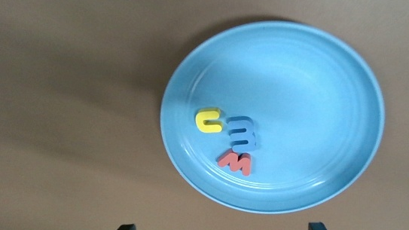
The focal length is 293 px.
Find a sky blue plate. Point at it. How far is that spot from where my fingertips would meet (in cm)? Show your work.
Where the fingertips would meet: at (223, 227), depth: about 16.4 cm
Sky blue plate: at (316, 89), depth: about 26.0 cm
Ahead = object depth - fingertip depth = 26.0 - 16.4 = 9.6 cm
Right of the fingertips: about 7.7 cm
Down from the fingertips: about -8.7 cm
Distance = sqrt(ahead^2 + right^2 + down^2) = sqrt(9.6^2 + 7.7^2 + (-8.7)^2) = 15.1 cm
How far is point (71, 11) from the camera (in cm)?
24.1
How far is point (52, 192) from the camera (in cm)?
34.4
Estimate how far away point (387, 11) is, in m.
0.229
